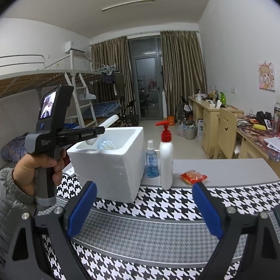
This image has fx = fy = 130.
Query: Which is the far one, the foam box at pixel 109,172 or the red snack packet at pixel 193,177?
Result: It's the red snack packet.
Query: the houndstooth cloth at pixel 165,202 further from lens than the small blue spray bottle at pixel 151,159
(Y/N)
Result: N
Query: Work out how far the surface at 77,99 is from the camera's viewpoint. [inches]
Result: 76.1 in or so.
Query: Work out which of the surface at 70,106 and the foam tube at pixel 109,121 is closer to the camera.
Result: The foam tube at pixel 109,121.
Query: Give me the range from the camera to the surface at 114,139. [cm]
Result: 44.5 cm or so.
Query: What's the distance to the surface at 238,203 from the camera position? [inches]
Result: 10.2 in from the camera.
